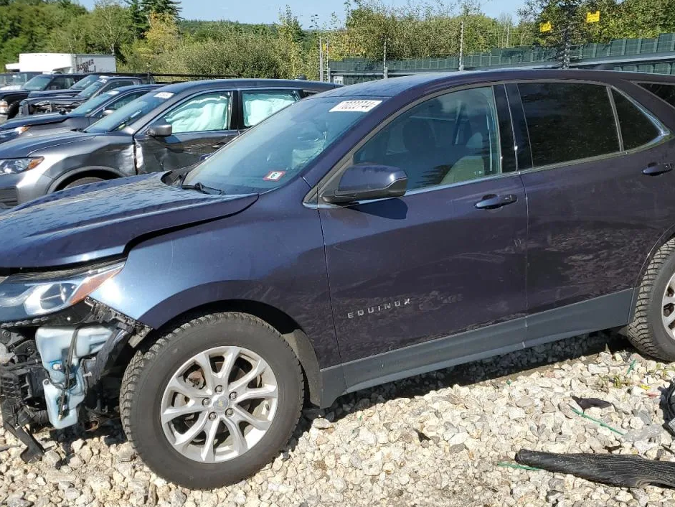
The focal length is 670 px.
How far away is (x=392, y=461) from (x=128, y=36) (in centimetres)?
6782

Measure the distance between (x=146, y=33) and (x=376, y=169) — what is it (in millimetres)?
60362

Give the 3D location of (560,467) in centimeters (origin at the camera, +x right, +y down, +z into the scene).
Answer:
(111, 106, 324)

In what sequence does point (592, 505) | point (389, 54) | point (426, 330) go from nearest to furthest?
point (592, 505), point (426, 330), point (389, 54)

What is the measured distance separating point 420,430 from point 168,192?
1.91 metres

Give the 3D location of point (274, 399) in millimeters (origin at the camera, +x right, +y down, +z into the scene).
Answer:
(-302, 703, 3232)

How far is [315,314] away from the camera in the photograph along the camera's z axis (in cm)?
323

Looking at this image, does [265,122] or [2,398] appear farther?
[265,122]

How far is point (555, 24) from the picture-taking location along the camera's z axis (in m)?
21.5

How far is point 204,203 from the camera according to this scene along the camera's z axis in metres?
3.26

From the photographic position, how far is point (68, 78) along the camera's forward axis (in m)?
24.8

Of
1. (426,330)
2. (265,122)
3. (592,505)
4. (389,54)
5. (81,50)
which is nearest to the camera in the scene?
(592,505)

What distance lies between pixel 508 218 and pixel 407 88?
2.96 ft

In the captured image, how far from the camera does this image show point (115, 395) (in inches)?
126

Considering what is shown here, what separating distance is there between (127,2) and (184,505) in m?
83.9

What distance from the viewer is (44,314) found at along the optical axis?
2952mm

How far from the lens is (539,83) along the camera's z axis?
155 inches

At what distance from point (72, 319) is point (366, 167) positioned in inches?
58.2

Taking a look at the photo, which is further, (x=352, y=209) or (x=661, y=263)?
(x=661, y=263)

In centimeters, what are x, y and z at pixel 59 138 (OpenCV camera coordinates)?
(-316, -131, 790)

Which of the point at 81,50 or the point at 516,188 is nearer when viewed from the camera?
the point at 516,188

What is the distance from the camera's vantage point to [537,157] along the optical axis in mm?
3780

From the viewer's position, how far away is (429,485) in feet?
10.6
